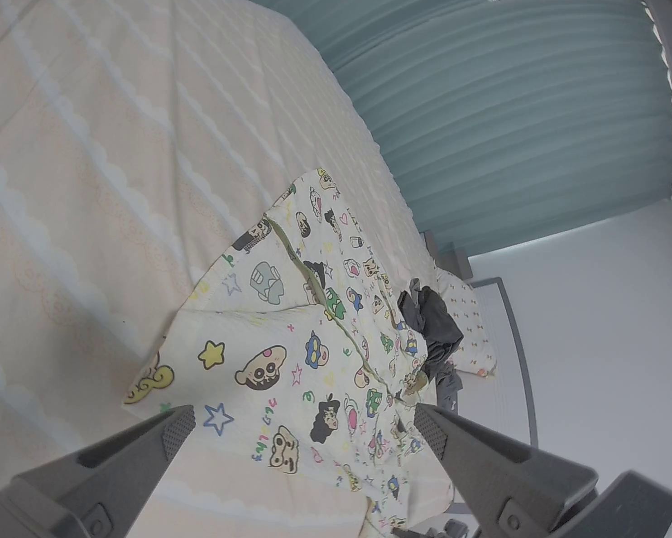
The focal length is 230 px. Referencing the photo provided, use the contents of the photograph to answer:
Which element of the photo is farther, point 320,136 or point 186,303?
point 320,136

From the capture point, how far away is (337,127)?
64.9 centimetres

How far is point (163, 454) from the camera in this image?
52mm

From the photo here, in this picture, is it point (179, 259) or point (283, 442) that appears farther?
point (283, 442)

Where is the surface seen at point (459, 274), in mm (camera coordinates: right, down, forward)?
(945, 26, 1710)

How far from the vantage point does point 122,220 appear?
0.12 m

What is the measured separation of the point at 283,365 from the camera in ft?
0.68

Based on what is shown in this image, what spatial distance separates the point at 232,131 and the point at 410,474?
0.77 m

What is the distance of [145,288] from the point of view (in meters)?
0.13

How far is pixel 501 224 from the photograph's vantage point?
1642 millimetres

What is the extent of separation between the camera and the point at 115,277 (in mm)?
112

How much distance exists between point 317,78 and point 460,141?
102.6cm

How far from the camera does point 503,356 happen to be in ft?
3.96

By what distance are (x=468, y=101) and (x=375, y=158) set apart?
0.78 metres

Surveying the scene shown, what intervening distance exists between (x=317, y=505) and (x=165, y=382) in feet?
0.75

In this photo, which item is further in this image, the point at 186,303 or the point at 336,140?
the point at 336,140

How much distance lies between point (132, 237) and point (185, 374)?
0.11 meters

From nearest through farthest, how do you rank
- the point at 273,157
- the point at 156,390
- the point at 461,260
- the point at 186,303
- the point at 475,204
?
1. the point at 156,390
2. the point at 186,303
3. the point at 273,157
4. the point at 475,204
5. the point at 461,260

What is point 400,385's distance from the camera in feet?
1.58

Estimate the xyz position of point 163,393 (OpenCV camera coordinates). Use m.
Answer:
(-0.110, 0.079, 0.112)

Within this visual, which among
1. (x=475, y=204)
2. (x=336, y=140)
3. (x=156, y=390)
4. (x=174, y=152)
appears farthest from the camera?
(x=475, y=204)

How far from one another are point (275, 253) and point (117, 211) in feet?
0.54

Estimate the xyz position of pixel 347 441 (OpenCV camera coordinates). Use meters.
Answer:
(0.022, 0.230, 0.267)
